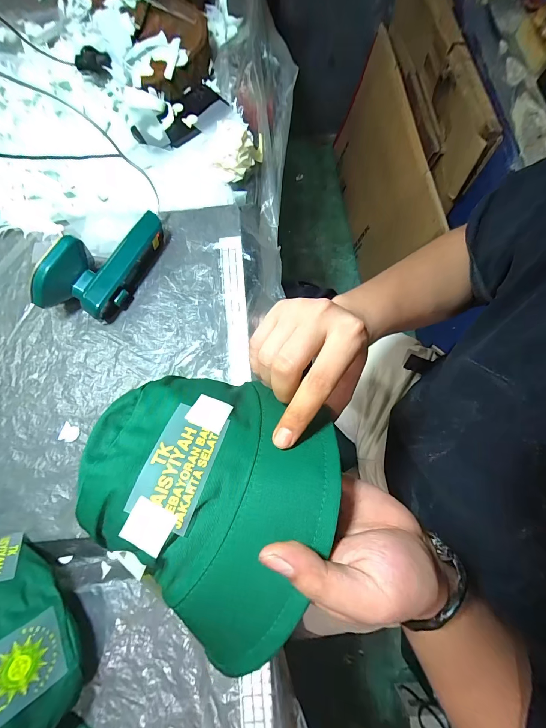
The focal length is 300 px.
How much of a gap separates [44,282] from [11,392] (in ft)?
0.494

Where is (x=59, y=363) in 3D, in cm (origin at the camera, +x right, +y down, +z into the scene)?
(-28.6, 0.0, 40.2)

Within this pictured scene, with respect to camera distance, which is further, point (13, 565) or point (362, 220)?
point (362, 220)

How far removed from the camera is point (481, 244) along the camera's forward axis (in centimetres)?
29.5

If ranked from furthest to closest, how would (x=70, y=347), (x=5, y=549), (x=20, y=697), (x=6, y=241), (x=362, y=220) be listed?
(x=362, y=220), (x=6, y=241), (x=70, y=347), (x=5, y=549), (x=20, y=697)

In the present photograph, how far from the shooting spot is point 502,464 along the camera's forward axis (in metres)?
0.234

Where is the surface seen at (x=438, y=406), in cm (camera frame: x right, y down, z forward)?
(19.4, 5.0, 35.1)

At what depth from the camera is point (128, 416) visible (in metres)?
0.194

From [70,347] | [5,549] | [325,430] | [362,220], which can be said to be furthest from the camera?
[362,220]

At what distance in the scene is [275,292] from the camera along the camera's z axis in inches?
17.65

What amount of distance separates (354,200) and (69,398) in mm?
1578

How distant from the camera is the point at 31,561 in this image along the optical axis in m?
0.309

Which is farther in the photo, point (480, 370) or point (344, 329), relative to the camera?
point (480, 370)

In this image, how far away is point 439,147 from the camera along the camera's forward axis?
0.933 meters

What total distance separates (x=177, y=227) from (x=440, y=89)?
40.39 inches

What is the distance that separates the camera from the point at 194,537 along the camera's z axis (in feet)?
0.546

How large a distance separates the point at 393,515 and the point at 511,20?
1.346 m

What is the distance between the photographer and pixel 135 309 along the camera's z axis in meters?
0.424

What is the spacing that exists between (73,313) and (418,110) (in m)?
1.277

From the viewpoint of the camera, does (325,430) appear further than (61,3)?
No

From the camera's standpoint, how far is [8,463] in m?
0.364

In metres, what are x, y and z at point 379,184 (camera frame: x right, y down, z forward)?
(0.511, -0.861, 1.440)

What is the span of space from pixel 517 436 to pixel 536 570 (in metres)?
0.086
